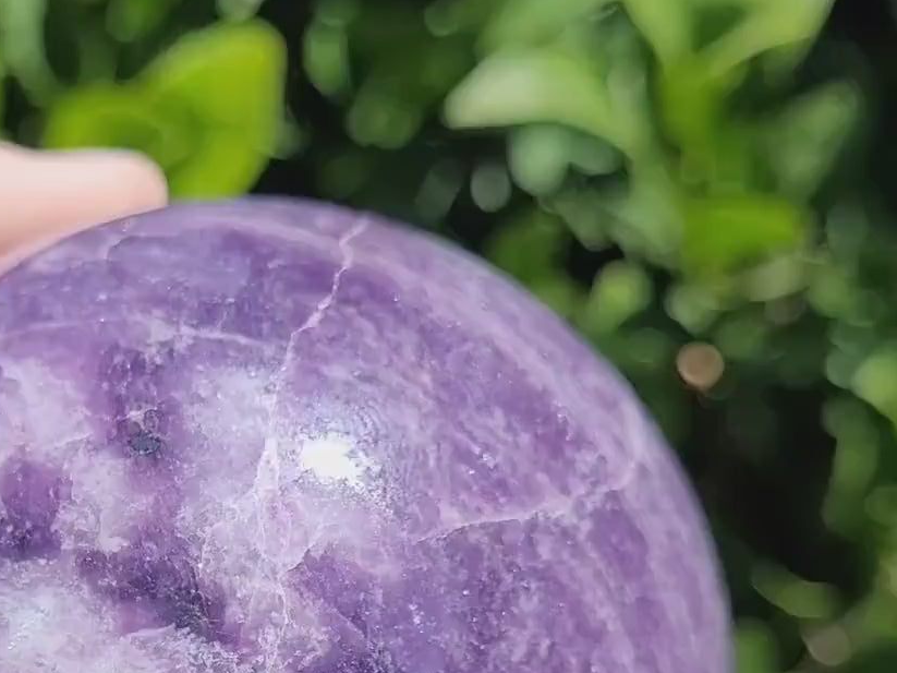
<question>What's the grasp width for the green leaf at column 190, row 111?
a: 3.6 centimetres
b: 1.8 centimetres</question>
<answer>b: 1.8 centimetres</answer>
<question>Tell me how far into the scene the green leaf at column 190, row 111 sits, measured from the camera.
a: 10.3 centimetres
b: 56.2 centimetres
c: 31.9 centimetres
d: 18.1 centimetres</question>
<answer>c: 31.9 centimetres</answer>
